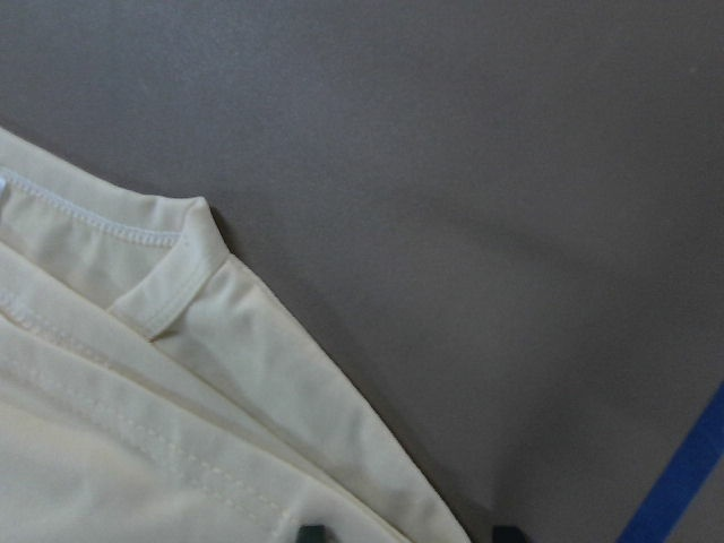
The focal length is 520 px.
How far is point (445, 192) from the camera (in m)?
0.162
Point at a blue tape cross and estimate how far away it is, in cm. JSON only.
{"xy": [695, 458], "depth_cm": 14.7}
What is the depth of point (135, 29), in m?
0.183
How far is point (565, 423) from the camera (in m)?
0.153
